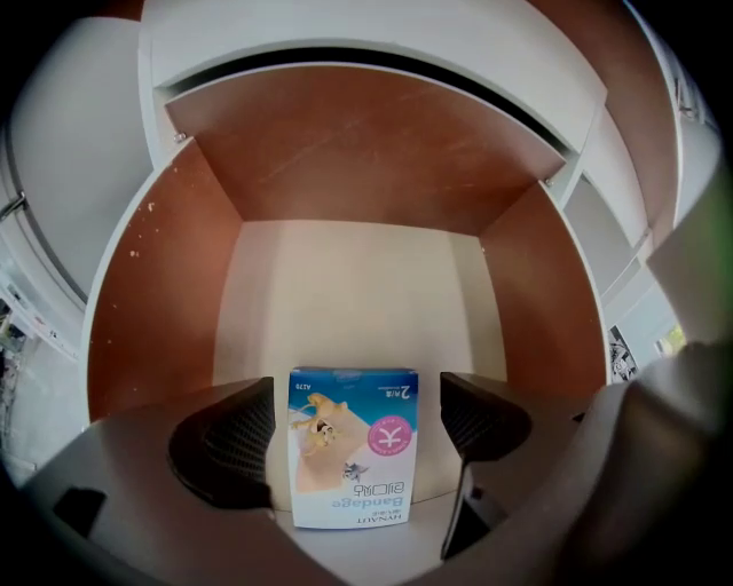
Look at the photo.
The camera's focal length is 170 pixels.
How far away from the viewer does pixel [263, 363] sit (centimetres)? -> 12.3 cm
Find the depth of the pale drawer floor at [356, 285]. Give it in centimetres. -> 14.9 cm
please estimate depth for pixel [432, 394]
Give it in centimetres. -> 12.9 cm
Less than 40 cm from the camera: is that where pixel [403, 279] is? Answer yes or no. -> Yes
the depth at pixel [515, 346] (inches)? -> 5.2 in
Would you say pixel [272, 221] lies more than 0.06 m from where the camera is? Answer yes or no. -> Yes
